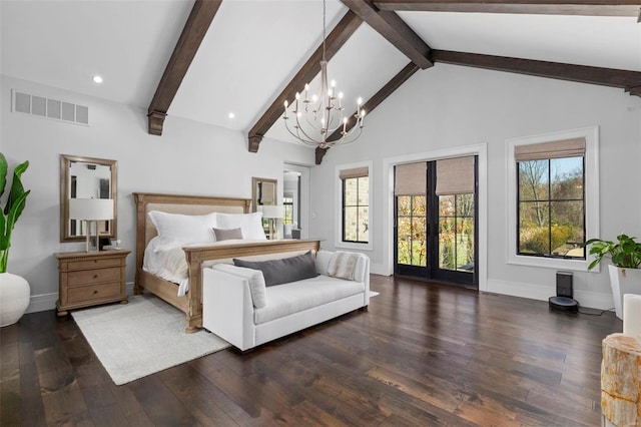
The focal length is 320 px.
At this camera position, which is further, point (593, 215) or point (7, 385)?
point (593, 215)

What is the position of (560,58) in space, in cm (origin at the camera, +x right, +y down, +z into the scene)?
(289, -186, 381)

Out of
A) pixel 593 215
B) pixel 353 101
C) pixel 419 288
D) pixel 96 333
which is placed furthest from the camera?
pixel 353 101

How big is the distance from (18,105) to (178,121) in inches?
74.3

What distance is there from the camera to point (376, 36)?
475cm

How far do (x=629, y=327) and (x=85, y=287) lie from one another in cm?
507

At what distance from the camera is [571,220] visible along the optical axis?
4.14 m

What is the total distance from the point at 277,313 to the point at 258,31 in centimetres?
349

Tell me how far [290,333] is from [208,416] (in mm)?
1218

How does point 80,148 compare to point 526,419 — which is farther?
point 80,148

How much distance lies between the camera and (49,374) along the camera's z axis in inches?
90.3

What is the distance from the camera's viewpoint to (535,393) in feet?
6.77

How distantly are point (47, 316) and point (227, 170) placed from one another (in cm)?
321

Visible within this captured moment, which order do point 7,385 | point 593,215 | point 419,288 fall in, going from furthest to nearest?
1. point 419,288
2. point 593,215
3. point 7,385

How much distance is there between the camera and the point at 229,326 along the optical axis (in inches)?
107

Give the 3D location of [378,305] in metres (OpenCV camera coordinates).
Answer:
(0.74, 1.18, 4.07)

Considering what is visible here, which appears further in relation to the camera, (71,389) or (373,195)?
(373,195)

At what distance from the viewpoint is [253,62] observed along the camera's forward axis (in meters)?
4.54

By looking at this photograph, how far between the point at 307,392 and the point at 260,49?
165 inches

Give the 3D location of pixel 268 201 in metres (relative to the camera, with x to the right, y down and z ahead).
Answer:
(-1.03, -0.23, 6.30)

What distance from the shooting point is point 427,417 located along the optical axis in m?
1.83

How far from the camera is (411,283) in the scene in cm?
541

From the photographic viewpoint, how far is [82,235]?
13.7ft
